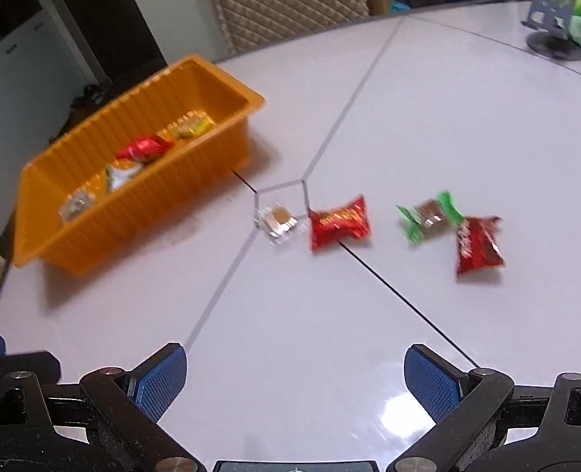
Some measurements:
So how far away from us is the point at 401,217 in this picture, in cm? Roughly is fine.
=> around 31cm
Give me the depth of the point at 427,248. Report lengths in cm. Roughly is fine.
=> around 28cm
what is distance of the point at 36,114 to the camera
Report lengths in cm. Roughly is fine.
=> around 221cm
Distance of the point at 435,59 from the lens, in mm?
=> around 448mm
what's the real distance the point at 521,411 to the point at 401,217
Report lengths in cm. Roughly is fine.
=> around 24cm
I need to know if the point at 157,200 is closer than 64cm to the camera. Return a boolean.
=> true
